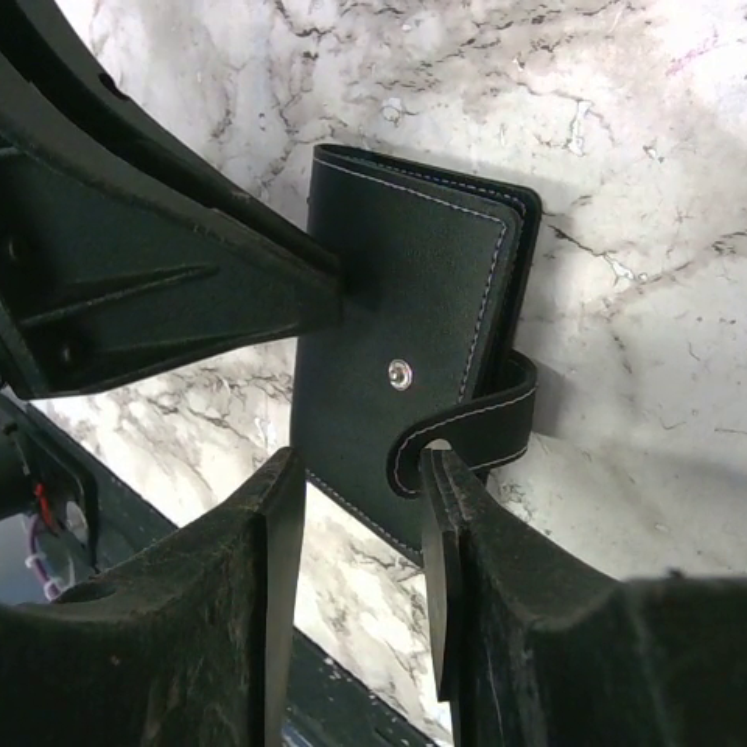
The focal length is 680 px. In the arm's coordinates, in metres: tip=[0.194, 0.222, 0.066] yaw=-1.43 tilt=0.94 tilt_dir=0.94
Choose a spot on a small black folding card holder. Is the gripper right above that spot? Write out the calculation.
Small black folding card holder: at (411, 377)
Spot straight below the gripper: (383, 454)
Offset right in the image ≈ -0.020 m (as if seen from straight overhead; perspective puts the point's pixel right of the landing spot)
Offset up in the image ≈ 0.008 m
Image right, in the arm's axes = (cos(yaw), sin(yaw)) = (cos(-1.43), sin(-1.43)) = (0.140, -0.990)
Image up, in the arm's axes = (-sin(yaw), cos(yaw)) = (0.990, 0.140)
Move = offset right · image right + offset up · image up = -0.020 · (0.140, -0.990) + 0.008 · (0.990, 0.140) = (0.005, 0.021) m
New position = tip + move = (0.194, 0.222) + (0.005, 0.021) = (0.199, 0.243) m
Length of the move = √(0.005² + 0.021²) = 0.022 m
Lined up (within 0.02 m)? 0.022 ≥ 0.02, so no
